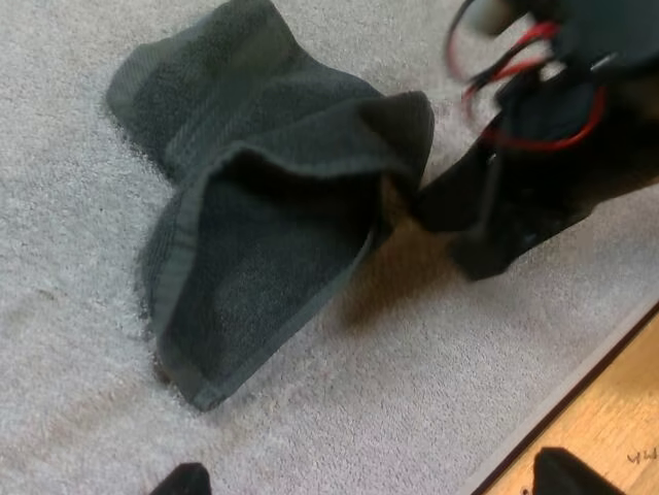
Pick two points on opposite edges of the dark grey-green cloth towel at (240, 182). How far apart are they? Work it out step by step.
True span ≈ 17.4 cm
Opposite edges: (123, 65), (342, 284)
Span in the image = √((342 - 123)² + (284 - 65)²) = 310 px
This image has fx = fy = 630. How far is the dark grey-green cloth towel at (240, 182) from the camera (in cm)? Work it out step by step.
Distance = focal length × true span / span in the image = 630 × 17.4 / 310 = 35.4 cm
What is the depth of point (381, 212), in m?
0.377
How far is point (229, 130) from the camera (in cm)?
35.4
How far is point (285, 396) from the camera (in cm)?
31.9
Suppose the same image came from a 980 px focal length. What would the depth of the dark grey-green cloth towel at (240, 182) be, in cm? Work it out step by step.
Distance = focal length × true span / span in the image = 980 × 17.4 / 310 = 55.0 cm
